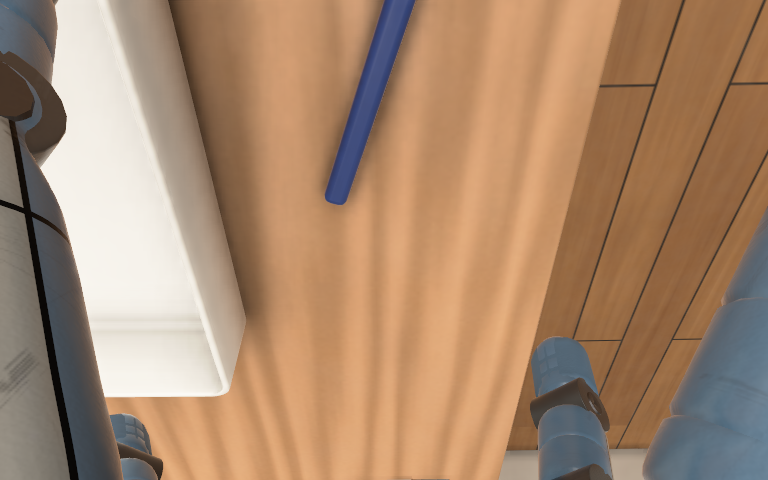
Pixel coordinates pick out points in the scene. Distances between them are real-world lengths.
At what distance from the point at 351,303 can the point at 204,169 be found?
0.12 meters

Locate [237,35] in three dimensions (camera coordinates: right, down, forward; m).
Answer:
(-0.062, -0.087, 0.229)

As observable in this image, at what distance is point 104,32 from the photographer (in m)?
0.22

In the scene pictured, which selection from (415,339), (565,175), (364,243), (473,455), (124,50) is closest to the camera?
(124,50)

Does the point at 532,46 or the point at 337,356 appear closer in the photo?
the point at 532,46

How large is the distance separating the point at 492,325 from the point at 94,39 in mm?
267

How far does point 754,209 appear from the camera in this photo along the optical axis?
122.2 centimetres

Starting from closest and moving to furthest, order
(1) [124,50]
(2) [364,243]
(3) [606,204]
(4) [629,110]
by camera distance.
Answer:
(1) [124,50] → (2) [364,243] → (4) [629,110] → (3) [606,204]

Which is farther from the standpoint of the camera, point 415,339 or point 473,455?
point 473,455

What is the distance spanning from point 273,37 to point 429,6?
0.07 meters

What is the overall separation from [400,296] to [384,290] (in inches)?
0.44

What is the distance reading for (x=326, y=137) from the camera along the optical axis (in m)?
0.26

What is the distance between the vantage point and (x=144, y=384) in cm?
30.7

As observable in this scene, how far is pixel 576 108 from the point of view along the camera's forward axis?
0.25 m

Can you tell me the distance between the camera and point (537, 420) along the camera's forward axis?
0.16 meters

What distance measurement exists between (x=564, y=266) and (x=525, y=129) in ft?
3.75

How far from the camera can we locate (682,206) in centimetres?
121.4

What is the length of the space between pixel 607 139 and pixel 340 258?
0.95 m

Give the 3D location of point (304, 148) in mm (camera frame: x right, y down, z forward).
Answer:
(-39, -45, 264)

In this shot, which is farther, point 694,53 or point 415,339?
point 694,53

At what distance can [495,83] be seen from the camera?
24.4 centimetres

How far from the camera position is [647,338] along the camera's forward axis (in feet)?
4.96

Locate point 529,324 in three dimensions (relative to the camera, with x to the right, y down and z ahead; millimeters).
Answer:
(94, 55, 350)
